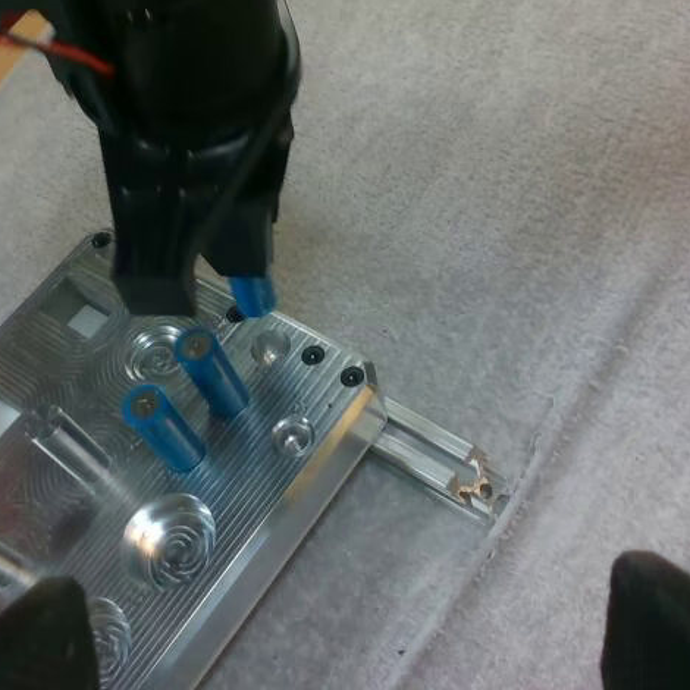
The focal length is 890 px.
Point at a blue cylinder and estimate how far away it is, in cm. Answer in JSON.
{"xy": [150, 411], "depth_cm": 34.6}
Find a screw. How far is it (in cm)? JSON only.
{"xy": [313, 353], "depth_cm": 39.9}
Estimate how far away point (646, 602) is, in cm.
8.7
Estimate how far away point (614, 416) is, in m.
0.413
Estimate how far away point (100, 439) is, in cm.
40.1
